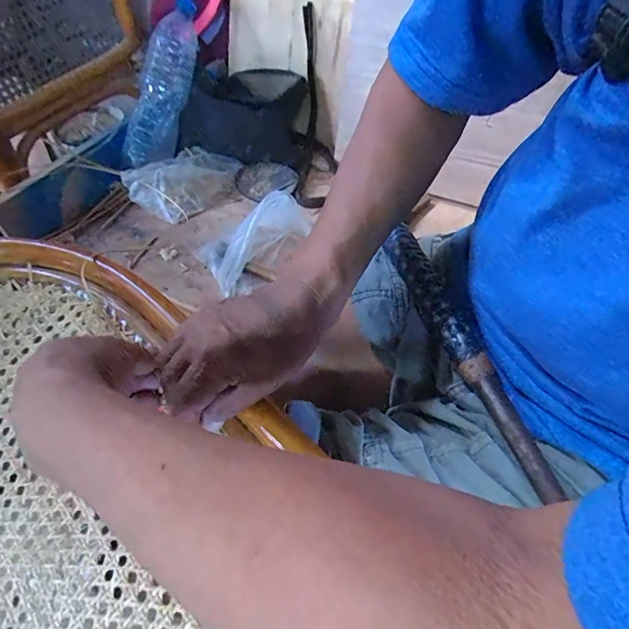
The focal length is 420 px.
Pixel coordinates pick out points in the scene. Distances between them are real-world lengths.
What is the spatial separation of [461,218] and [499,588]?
2.046 ft

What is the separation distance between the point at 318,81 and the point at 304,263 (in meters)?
0.581

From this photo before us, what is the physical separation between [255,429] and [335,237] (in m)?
0.144

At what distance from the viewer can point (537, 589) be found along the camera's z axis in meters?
0.092

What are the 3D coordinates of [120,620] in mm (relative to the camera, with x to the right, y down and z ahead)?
(-124, 195, 264)

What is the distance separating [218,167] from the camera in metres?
0.708

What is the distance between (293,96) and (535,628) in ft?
2.538

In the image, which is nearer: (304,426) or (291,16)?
(304,426)

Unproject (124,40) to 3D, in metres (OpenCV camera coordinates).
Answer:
(-0.379, -0.546, 0.850)

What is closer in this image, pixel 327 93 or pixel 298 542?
pixel 298 542

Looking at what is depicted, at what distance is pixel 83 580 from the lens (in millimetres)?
280

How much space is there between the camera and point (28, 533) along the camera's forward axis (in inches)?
11.92

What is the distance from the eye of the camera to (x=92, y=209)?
0.685 metres

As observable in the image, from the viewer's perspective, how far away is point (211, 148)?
716 mm

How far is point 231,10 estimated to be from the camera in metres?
0.747

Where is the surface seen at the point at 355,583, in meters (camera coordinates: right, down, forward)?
(0.009, 0.063, 0.098)

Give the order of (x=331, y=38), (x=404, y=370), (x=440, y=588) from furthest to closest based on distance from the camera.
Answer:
1. (x=331, y=38)
2. (x=404, y=370)
3. (x=440, y=588)

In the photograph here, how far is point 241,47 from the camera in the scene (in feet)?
2.472

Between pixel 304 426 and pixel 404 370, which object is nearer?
pixel 304 426

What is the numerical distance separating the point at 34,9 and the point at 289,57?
1.443ft

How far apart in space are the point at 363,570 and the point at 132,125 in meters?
0.735

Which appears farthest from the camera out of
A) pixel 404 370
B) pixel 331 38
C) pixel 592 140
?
pixel 331 38

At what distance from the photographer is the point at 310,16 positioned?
0.702 m
